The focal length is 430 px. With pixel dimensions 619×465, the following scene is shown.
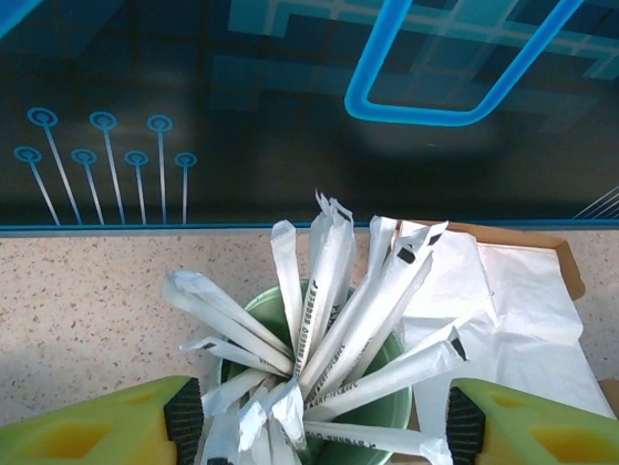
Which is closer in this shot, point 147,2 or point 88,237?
point 147,2

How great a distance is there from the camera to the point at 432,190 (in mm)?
457

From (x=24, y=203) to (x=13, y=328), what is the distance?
0.104 metres

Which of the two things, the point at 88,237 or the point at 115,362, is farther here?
the point at 88,237

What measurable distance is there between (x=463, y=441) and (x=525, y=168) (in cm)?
42.8

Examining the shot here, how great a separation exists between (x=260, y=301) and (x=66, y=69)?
18.3 centimetres

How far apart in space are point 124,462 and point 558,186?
0.542m

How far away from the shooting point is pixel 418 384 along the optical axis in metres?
0.344

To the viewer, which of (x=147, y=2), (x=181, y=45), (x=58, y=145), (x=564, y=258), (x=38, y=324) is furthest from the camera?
(x=564, y=258)

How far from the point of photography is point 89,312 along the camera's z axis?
0.353 meters

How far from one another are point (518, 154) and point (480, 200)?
0.083 metres

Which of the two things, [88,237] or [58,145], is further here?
[88,237]

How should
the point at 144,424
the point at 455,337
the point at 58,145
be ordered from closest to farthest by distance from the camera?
the point at 144,424 → the point at 455,337 → the point at 58,145

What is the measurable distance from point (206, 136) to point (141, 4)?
0.109 metres

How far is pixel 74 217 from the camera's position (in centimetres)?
39.1

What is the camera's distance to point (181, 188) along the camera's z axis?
0.381 m

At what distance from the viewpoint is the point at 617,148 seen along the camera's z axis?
0.439m

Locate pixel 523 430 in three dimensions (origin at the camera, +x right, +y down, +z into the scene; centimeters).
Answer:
(3.3, 3.1, 6.5)

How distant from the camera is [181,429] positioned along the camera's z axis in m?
0.082

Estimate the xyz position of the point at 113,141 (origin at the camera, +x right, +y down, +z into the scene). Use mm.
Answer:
(-144, -67, 318)

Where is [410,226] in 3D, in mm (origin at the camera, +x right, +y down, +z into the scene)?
(48, -3, 204)

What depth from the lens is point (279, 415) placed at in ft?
0.471

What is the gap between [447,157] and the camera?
406 millimetres
